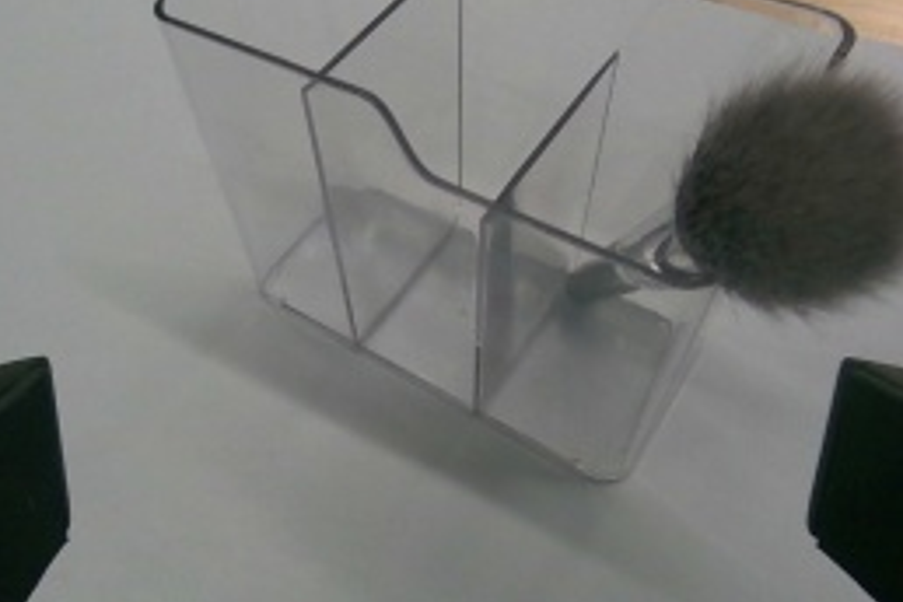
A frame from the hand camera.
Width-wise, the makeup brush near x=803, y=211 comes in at 1.0 inches.
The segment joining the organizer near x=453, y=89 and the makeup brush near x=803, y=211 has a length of 5.3 inches.
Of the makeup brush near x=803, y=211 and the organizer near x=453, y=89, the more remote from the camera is the organizer.
